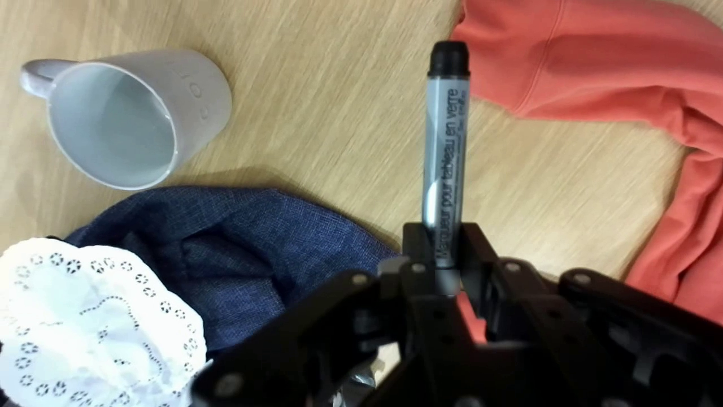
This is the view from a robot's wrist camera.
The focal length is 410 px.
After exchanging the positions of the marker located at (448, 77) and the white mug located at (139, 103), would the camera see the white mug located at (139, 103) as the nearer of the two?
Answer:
yes
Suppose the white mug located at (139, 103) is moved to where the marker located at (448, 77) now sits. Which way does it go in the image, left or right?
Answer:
right
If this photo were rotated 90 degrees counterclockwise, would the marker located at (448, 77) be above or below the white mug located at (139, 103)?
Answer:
above
